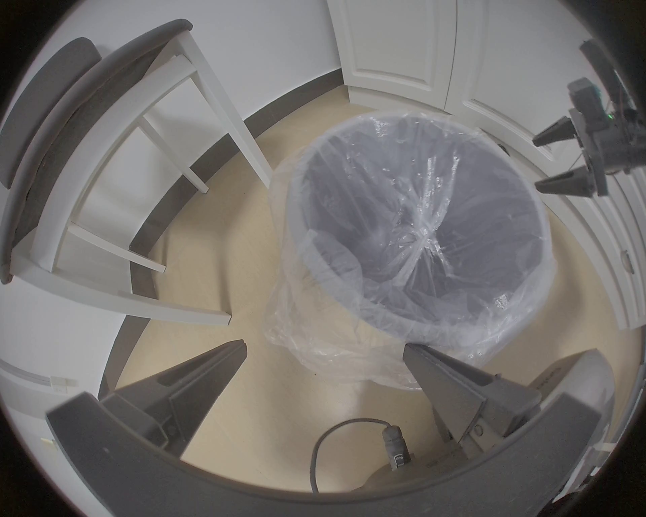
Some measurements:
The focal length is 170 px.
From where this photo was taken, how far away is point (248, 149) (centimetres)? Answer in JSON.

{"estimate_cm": 28.3}

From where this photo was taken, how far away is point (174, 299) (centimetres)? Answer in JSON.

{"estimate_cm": 42.5}

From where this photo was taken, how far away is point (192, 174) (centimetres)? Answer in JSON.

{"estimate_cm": 47.6}

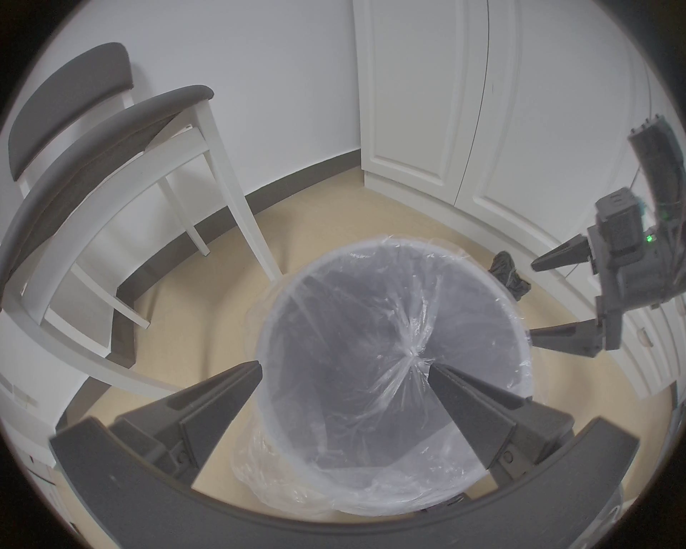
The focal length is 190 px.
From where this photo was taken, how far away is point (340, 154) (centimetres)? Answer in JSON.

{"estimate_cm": 80.8}

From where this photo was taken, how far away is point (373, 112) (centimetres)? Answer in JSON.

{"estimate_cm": 48.8}

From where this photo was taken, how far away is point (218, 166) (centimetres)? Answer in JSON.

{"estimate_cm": 21.4}

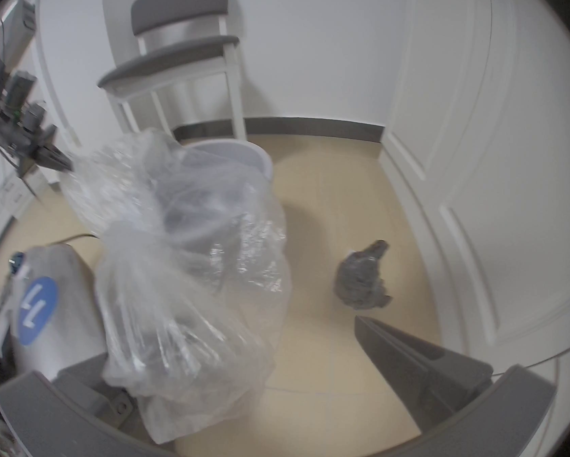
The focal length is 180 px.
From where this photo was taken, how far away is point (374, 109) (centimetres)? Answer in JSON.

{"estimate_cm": 71.2}

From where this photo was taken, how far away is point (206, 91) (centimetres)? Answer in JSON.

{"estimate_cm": 69.7}

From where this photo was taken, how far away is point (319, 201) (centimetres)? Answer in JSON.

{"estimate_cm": 53.1}

